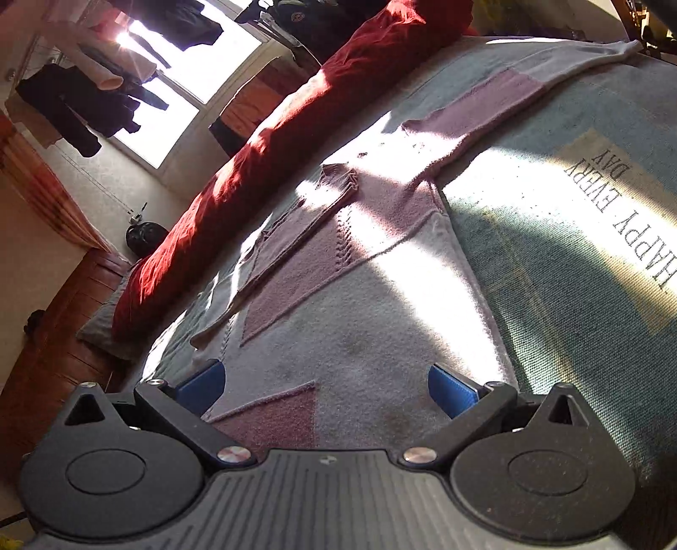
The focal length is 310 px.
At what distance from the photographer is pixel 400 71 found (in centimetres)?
61.0

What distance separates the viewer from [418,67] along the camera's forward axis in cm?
59.0

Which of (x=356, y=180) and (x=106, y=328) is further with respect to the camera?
(x=106, y=328)

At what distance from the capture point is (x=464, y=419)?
7.0 cm

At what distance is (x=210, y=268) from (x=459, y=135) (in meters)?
0.79

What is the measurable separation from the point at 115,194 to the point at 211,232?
188.4 cm

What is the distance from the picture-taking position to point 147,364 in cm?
88.5

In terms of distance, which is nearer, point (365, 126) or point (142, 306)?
point (365, 126)

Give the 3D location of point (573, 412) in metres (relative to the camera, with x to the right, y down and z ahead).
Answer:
(0.070, 0.035, 0.065)

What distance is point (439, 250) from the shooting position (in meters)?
0.22

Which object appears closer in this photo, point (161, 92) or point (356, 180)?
point (356, 180)

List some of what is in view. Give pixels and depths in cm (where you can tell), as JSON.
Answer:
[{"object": "window", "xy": [169, 85]}, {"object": "grey-green bed cover", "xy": [593, 317], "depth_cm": 12.3}]

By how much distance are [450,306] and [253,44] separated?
2624mm

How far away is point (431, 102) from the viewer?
42.1cm

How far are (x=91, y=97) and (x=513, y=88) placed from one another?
2302 millimetres

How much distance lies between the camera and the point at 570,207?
161 millimetres

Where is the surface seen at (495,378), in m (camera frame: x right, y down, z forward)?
(0.088, 0.046, 0.144)

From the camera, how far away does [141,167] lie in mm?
2424
